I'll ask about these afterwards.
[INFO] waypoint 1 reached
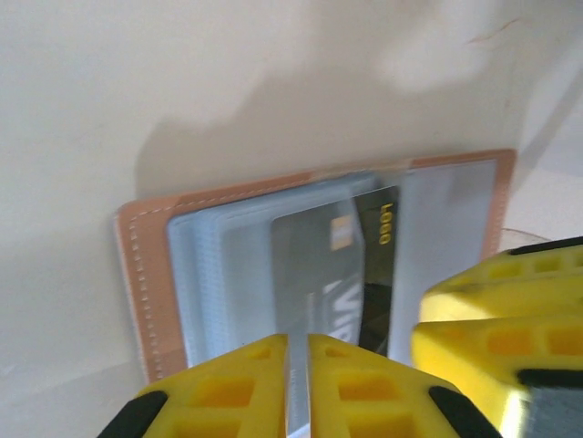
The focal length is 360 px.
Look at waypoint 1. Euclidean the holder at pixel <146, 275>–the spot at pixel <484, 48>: 15.6 centimeters
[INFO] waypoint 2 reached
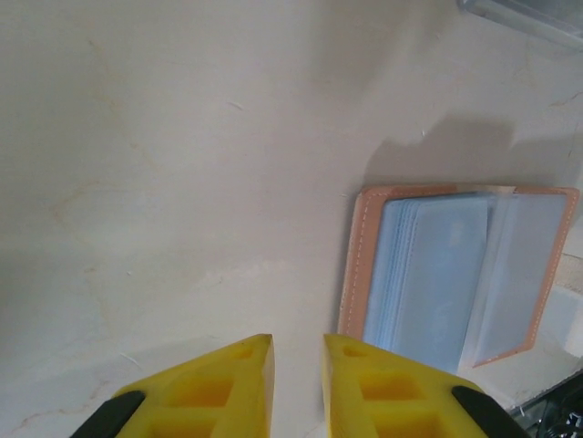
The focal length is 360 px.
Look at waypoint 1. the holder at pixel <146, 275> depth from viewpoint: 9.5 centimeters
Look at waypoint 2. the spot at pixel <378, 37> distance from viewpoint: 11.8 centimeters
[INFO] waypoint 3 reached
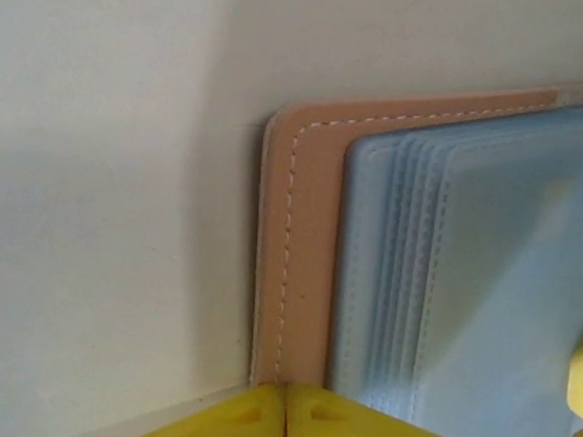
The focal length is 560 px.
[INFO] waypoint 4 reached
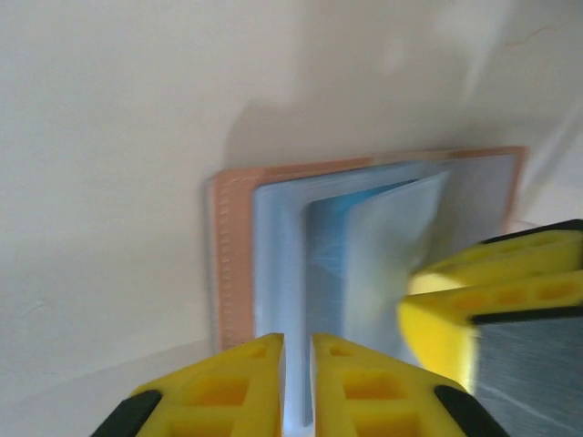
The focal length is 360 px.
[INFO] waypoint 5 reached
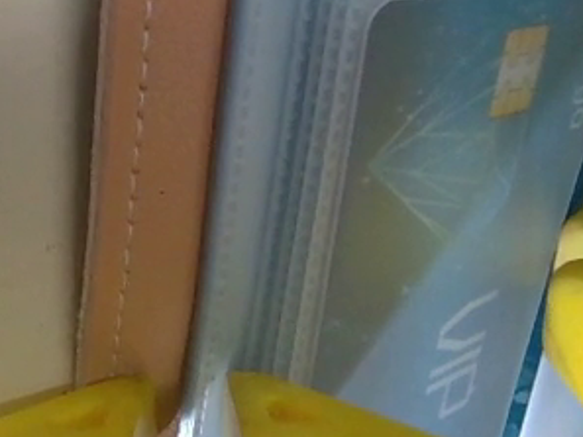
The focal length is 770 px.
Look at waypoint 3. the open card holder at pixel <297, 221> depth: 7.9 centimeters
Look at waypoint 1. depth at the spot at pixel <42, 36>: 7.2 centimeters
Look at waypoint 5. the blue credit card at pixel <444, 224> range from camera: 9.8 centimeters
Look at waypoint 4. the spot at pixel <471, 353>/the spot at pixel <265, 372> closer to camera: the spot at pixel <265, 372>
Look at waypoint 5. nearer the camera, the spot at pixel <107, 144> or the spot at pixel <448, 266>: the spot at pixel <107, 144>
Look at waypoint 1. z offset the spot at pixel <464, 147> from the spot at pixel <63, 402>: 6.4 centimeters
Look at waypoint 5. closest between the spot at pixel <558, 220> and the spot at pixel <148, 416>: the spot at pixel <148, 416>
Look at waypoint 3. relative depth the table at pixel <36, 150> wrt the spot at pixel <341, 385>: -2.9 centimeters
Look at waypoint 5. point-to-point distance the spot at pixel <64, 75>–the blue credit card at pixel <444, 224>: 5.1 centimeters
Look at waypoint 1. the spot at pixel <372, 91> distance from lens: 12.2 centimeters
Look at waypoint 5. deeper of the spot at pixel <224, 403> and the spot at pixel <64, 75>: the spot at pixel <224, 403>
